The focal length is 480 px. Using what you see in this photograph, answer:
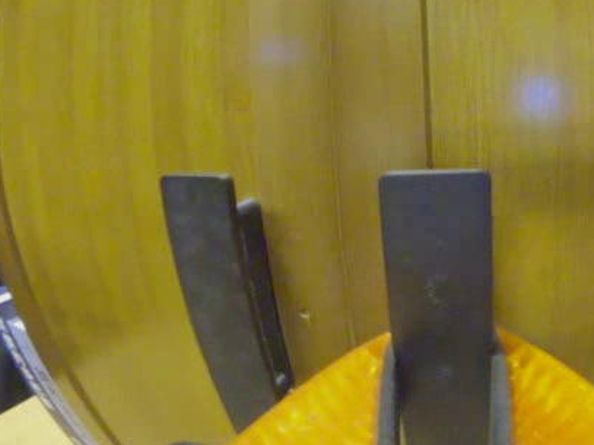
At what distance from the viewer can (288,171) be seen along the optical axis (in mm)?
173

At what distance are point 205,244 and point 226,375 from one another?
0.214 feet

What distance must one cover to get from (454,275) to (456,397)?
0.144 ft

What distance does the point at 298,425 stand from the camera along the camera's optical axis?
0.333 ft

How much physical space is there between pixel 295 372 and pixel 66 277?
15.9cm

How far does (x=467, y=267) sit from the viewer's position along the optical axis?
11.9 centimetres

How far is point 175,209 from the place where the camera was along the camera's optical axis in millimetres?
158

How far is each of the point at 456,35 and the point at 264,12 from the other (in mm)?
73

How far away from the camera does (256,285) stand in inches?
6.98

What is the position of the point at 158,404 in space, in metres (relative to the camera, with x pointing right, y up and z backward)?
(-0.099, -0.137, -0.281)

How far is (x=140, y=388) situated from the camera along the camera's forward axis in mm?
282

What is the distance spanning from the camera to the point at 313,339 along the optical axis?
0.19 metres

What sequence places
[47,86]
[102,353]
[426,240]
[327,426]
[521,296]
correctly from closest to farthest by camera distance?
[327,426]
[426,240]
[521,296]
[47,86]
[102,353]

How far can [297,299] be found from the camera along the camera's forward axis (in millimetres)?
189

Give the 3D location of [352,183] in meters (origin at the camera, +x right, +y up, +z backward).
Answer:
(0.019, 0.016, -0.162)

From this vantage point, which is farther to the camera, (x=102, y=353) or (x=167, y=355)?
(x=102, y=353)

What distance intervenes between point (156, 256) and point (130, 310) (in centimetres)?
5.2

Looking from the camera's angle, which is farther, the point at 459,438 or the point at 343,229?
the point at 343,229

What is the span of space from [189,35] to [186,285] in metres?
0.11

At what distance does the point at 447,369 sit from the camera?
4.93 inches

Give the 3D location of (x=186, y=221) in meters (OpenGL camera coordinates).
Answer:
(-0.038, 0.000, -0.158)

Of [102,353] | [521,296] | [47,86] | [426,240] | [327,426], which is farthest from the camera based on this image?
[102,353]
